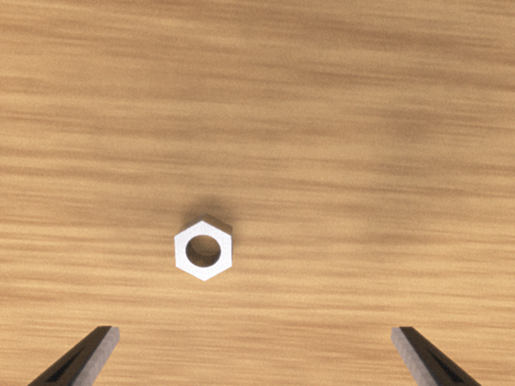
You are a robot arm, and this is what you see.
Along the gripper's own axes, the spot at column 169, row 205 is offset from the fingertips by 0.032 m to the left, 0.031 m up and 0.031 m forward.
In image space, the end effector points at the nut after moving up.
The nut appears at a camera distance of 0.122 m.
